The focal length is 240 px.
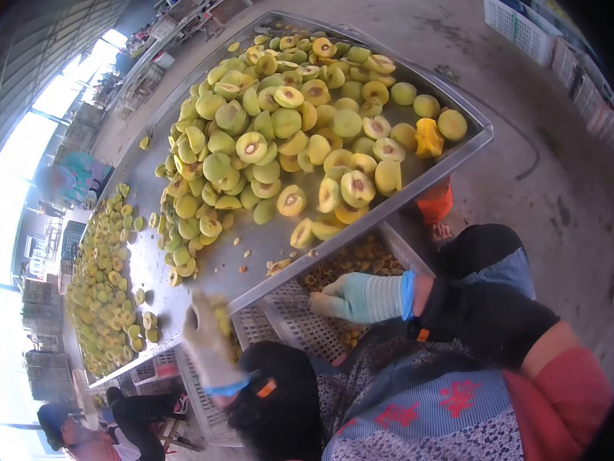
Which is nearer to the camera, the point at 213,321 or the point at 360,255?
the point at 213,321

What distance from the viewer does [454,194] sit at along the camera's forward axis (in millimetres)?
753

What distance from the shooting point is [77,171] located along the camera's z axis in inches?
42.67

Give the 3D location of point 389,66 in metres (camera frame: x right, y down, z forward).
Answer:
(0.187, -0.362, 0.406)

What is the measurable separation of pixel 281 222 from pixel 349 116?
257mm

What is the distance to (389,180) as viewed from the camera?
13.77 inches

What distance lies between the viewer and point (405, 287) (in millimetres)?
252

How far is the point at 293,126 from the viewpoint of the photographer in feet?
1.353

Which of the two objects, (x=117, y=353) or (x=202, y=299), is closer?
(x=202, y=299)

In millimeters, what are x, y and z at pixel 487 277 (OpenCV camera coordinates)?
(241, 56, 239)

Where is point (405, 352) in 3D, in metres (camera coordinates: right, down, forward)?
(0.208, 0.246, 0.409)

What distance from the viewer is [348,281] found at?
30.1 centimetres

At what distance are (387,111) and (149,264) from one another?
2.921 feet

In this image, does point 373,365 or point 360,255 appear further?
point 360,255

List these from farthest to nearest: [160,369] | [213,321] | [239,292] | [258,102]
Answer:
1. [160,369]
2. [239,292]
3. [258,102]
4. [213,321]

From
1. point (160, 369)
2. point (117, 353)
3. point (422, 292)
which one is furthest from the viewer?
point (160, 369)

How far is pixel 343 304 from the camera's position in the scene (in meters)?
0.280

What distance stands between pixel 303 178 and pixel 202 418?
0.874 meters

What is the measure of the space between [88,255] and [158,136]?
2.809 feet

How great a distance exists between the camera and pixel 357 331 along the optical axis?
0.747m

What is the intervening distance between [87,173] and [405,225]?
1.975 metres

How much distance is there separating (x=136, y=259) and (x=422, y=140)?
101.8 cm

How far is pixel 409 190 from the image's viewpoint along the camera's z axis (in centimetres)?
33.9
